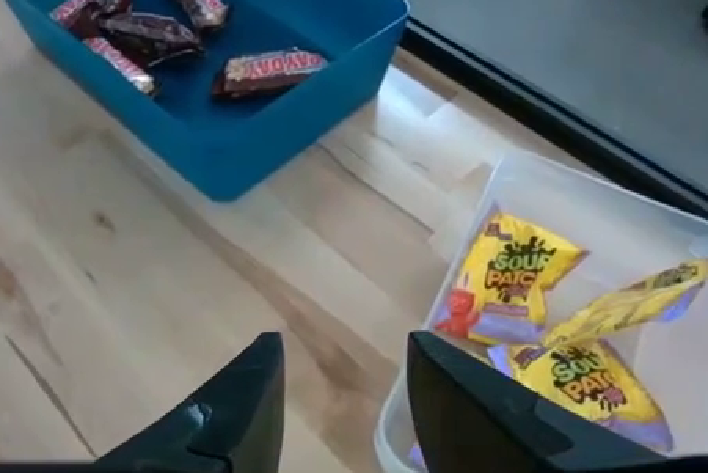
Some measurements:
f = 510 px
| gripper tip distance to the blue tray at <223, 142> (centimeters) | 20.1 |
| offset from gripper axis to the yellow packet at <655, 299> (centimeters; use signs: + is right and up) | [15.8, -4.5] |
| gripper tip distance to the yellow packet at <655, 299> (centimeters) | 21.1 |
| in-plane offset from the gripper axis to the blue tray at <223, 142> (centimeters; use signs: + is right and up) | [-5.9, 2.3] |
